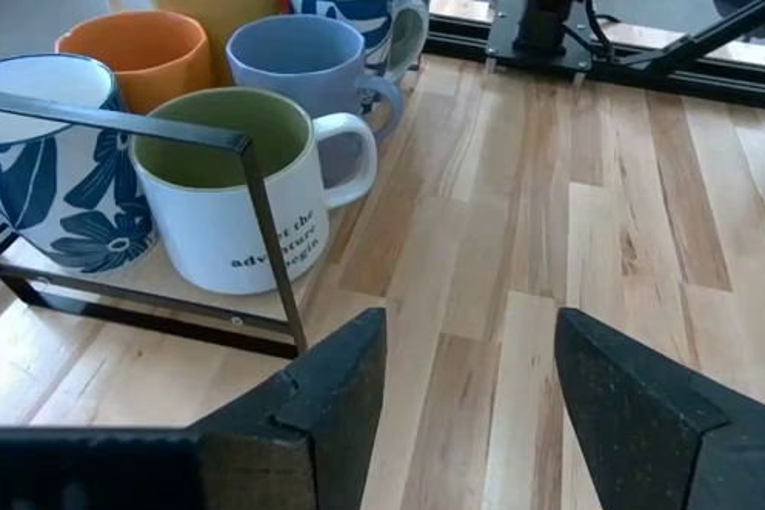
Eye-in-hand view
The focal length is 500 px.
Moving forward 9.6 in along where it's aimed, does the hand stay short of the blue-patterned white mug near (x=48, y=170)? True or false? False
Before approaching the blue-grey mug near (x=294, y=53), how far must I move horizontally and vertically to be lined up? Left 4.3 in, then up 2.5 in
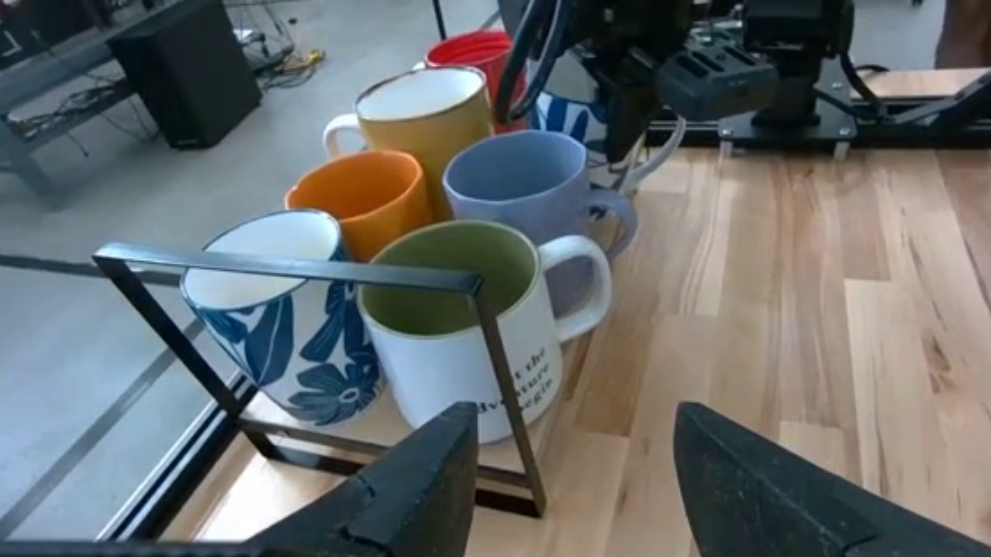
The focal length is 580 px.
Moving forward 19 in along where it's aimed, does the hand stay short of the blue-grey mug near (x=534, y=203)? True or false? False
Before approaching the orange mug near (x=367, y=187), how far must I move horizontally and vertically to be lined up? Left 4.8 in, then up 0.4 in
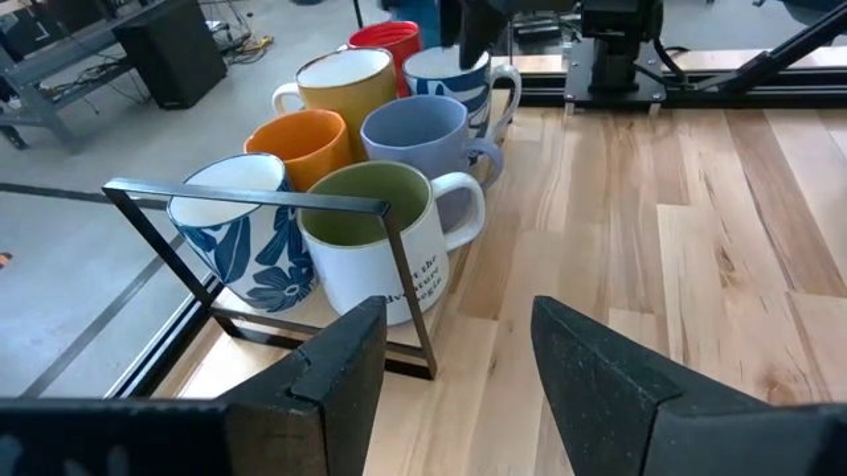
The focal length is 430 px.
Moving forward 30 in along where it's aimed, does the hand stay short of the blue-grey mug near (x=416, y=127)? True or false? False
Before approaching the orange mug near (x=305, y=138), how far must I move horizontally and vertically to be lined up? Left 4.8 in, then up 0.4 in
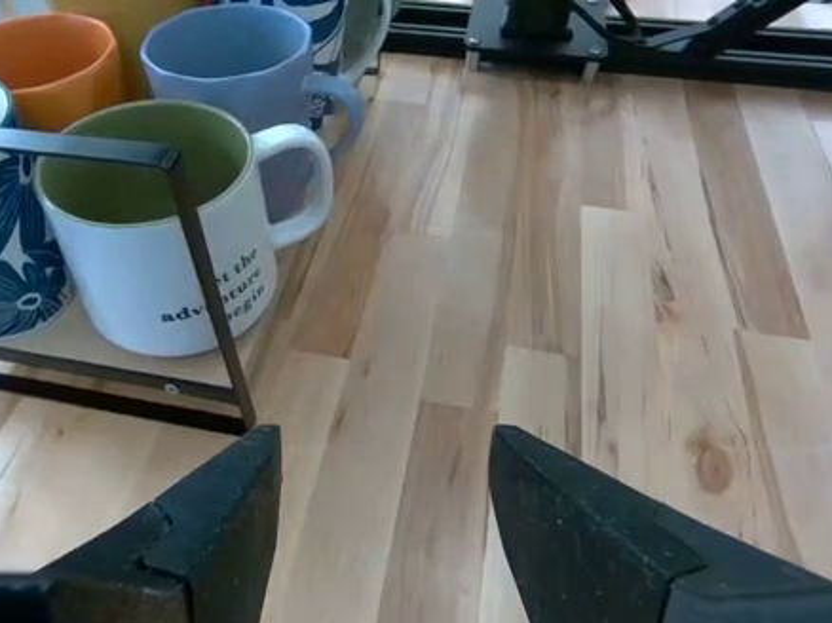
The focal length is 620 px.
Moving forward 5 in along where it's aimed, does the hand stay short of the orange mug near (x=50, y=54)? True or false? True
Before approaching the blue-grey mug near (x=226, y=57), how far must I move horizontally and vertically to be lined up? Left 2.9 in, then up 3.6 in
